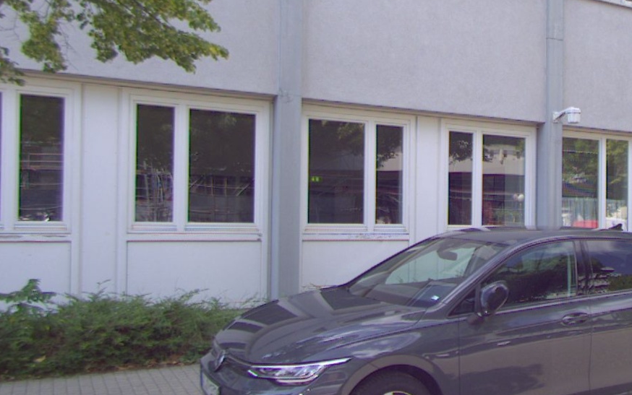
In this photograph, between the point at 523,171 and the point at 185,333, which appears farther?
the point at 523,171

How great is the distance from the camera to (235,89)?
9930mm

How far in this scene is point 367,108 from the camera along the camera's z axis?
35.4 feet

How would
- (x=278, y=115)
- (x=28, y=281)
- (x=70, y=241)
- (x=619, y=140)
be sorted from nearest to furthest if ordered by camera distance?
1. (x=28, y=281)
2. (x=70, y=241)
3. (x=278, y=115)
4. (x=619, y=140)

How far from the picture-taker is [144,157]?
16.7 meters

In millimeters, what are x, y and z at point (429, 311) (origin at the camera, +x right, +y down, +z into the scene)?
(711, 686, 4393)

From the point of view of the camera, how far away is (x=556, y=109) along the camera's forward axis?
11.5 metres

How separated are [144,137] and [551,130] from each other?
915cm

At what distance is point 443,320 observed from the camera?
14.2 feet

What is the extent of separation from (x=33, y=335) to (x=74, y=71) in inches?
127

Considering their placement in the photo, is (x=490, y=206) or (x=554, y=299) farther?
(x=490, y=206)

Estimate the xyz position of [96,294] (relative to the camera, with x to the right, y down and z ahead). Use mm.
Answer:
(-2627, 1167, 9485)

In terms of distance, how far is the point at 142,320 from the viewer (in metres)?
7.72

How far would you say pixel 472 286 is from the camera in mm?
4559

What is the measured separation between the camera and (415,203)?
36.3 ft

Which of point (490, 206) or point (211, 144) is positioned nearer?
point (490, 206)

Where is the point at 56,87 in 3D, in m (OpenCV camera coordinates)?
(-3.05, -1.27, 9.46)

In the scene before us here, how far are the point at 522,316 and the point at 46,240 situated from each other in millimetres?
6629

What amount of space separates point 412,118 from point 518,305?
679 cm

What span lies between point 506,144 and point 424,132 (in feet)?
7.12

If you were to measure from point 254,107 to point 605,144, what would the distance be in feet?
26.2

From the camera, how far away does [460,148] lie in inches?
552

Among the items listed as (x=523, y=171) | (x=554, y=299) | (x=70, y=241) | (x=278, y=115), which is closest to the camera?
(x=554, y=299)
